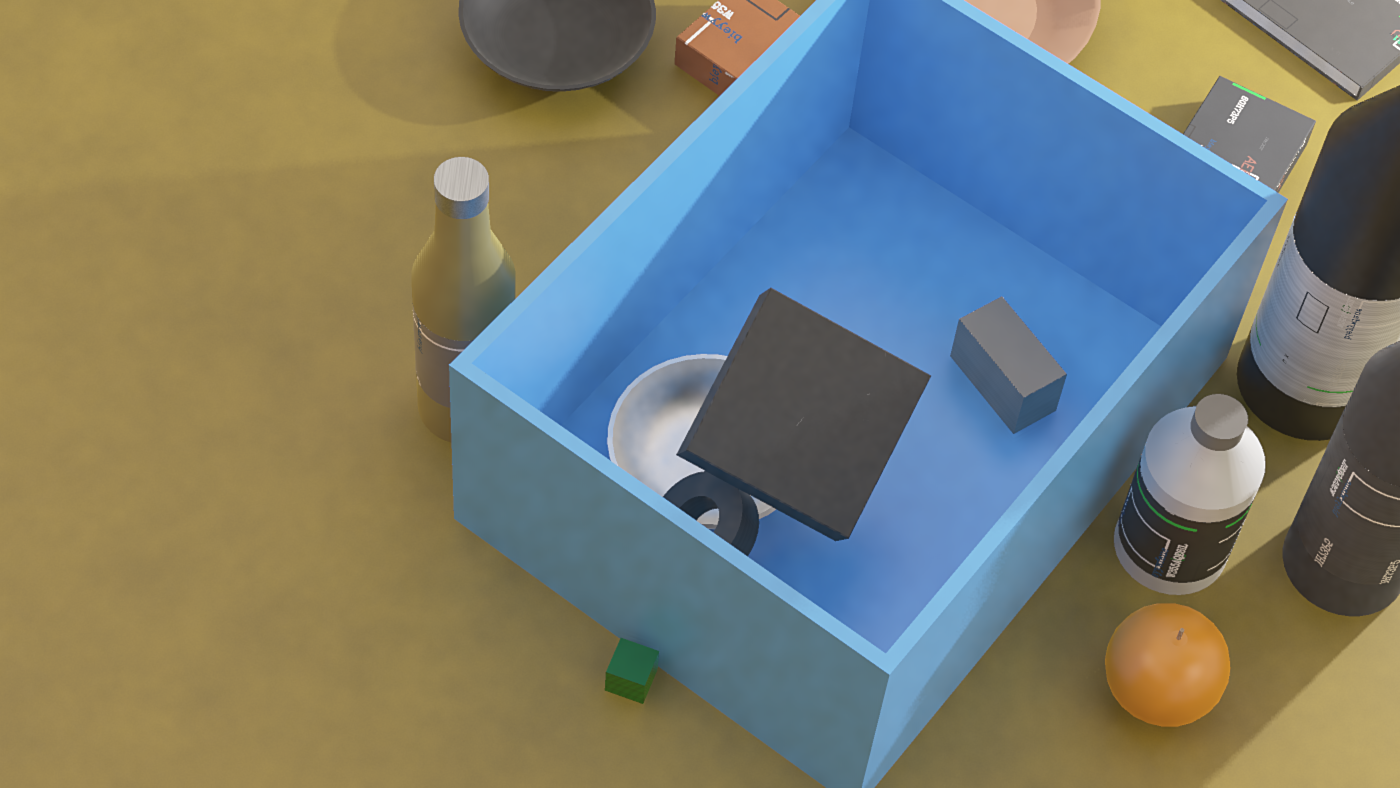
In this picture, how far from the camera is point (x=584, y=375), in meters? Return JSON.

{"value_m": 1.75}

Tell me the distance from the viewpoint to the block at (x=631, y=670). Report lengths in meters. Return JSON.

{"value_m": 1.65}

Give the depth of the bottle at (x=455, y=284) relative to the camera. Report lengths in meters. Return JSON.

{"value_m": 1.63}

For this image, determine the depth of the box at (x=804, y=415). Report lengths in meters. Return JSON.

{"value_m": 1.64}

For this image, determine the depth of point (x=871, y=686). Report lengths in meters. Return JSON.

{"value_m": 1.52}

